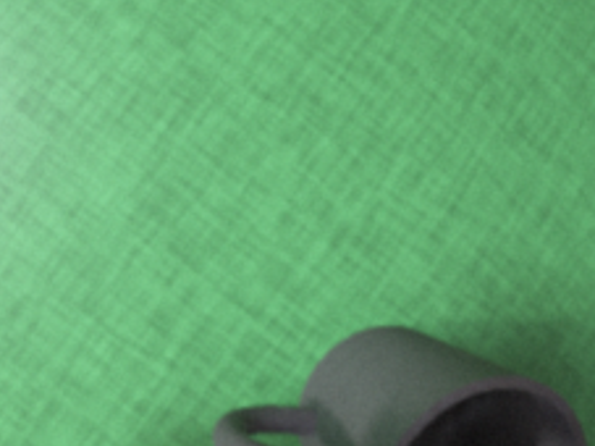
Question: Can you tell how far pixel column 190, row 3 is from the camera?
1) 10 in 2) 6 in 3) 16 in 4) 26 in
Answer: 1

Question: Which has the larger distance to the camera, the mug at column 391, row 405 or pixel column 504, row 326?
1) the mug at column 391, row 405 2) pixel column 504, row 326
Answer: 2

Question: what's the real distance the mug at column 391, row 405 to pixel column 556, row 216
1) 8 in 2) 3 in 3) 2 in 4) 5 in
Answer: 4

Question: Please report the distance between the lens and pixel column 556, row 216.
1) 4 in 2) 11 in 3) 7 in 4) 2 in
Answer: 2

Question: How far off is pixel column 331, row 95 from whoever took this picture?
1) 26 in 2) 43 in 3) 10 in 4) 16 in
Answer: 3

